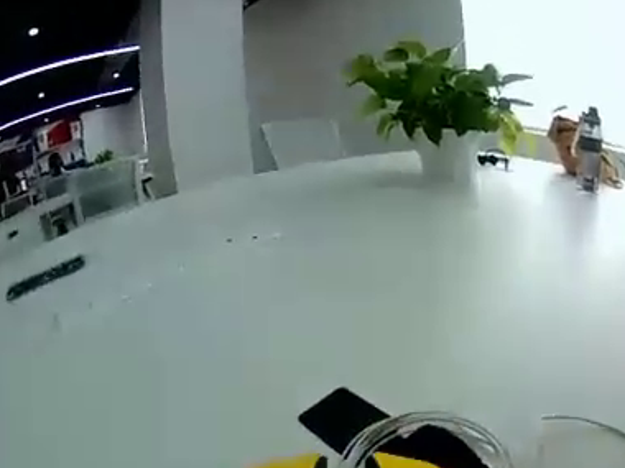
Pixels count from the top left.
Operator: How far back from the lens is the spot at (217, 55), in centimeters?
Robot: Its depth is about 247.5 cm.
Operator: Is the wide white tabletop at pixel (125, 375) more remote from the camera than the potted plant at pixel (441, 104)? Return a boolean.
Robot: false
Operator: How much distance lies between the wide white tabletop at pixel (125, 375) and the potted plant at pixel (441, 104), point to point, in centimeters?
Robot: Looks like 73.0 cm.
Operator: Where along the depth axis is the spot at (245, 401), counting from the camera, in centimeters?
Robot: Its depth is about 18.1 cm.
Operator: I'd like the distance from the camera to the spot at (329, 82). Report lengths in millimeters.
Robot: I'd estimate 2815 mm.
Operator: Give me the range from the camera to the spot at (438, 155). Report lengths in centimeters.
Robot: Roughly 74.4 cm from the viewpoint.
